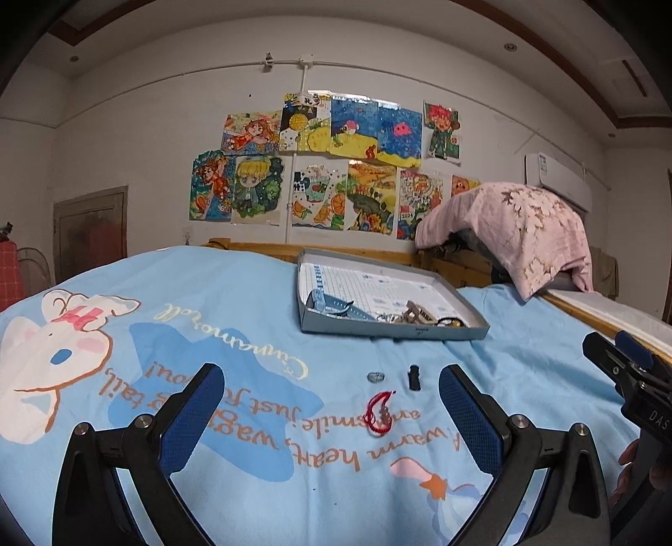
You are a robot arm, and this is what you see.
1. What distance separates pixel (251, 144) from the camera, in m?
Depth: 1.118 metres.
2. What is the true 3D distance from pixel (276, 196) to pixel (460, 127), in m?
My estimate is 1.148 metres.
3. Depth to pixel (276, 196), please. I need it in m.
1.206 metres or so.
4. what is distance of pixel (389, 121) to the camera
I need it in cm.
It's roughly 113.9 centimetres from the lens.
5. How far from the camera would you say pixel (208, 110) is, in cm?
It's about 103.1 centimetres away.
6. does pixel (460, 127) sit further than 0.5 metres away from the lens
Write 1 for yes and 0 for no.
1
